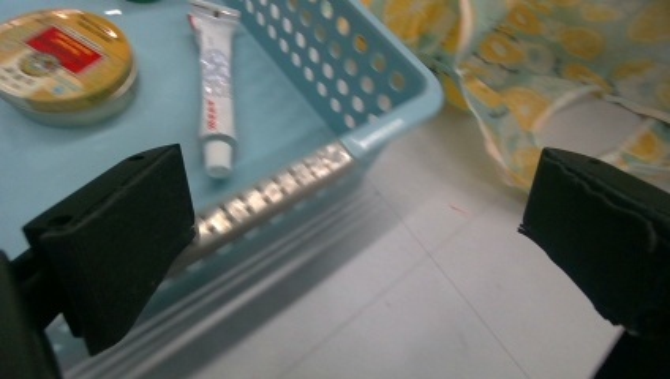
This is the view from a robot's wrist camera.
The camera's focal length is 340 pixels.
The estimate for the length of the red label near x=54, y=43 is 0.03 m.
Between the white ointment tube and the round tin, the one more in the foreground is the round tin.
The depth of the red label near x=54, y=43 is 0.19 m.
